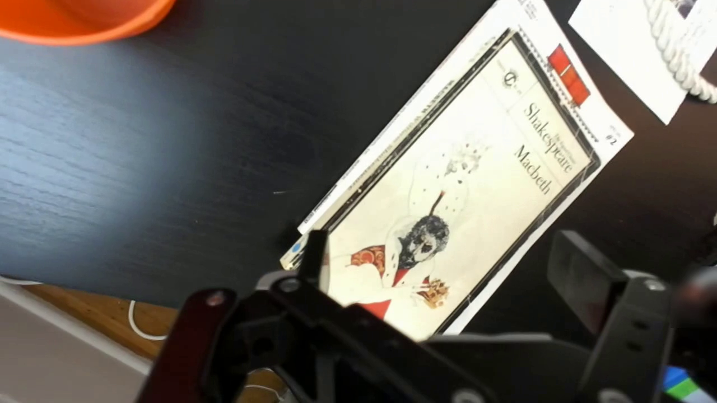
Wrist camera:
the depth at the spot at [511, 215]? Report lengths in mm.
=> 266
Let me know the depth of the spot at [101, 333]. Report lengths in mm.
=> 649
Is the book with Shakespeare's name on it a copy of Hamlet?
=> No, it's Macbeth
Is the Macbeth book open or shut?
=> Shut
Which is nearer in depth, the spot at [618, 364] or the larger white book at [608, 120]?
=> spot at [618, 364]
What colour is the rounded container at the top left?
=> The rounded container is orange.
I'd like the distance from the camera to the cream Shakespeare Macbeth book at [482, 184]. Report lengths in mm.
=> 253
